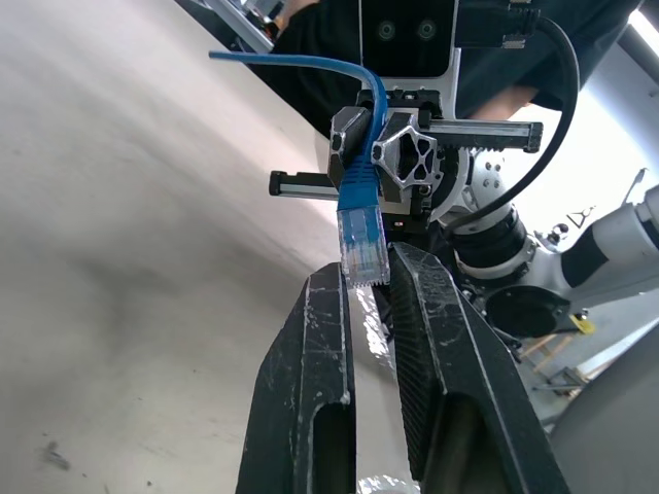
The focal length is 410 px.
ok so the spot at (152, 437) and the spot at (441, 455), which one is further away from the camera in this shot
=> The spot at (152, 437).
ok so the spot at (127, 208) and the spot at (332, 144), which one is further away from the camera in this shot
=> The spot at (127, 208).
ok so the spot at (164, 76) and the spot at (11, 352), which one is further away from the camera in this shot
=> The spot at (164, 76).
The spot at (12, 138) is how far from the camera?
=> 171 mm.
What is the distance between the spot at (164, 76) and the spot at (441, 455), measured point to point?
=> 377 mm.
